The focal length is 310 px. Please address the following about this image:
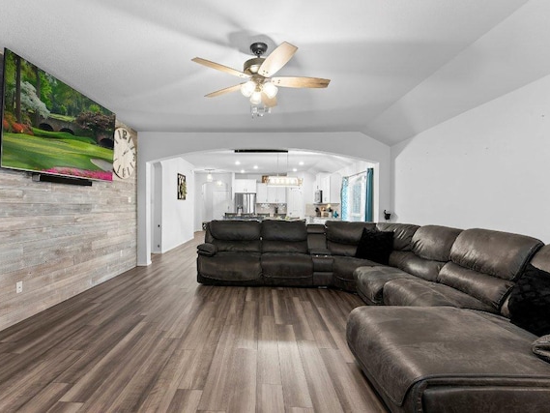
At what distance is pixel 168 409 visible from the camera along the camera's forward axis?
71.1 inches

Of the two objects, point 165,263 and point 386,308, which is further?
point 165,263

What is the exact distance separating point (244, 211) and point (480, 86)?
9.88 meters

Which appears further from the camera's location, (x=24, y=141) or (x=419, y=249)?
(x=419, y=249)

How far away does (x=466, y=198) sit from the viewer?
3818 mm

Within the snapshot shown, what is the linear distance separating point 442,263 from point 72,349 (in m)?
3.69

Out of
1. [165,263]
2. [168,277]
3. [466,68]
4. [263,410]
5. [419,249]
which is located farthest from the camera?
[165,263]

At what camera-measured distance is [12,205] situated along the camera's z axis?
9.83 feet

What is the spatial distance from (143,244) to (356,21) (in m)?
5.26

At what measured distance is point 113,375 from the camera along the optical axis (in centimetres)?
215

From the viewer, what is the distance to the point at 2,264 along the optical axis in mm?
2872

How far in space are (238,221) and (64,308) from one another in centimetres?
259

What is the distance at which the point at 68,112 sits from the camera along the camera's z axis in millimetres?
3584

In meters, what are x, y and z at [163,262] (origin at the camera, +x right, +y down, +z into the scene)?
(-2.29, 1.15, 6.28)

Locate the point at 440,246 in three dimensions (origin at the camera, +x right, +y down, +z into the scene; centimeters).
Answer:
(186, 45, 345)

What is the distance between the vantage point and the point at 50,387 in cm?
201

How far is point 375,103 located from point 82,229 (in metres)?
4.44

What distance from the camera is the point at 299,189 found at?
12481mm

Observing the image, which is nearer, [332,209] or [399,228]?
[399,228]

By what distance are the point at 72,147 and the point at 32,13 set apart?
165cm

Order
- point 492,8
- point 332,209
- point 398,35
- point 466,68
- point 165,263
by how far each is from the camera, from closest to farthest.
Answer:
point 492,8 < point 398,35 < point 466,68 < point 165,263 < point 332,209

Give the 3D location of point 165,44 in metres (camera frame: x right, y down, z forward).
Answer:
(-0.99, -1.47, 2.77)

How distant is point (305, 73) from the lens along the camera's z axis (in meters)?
3.35
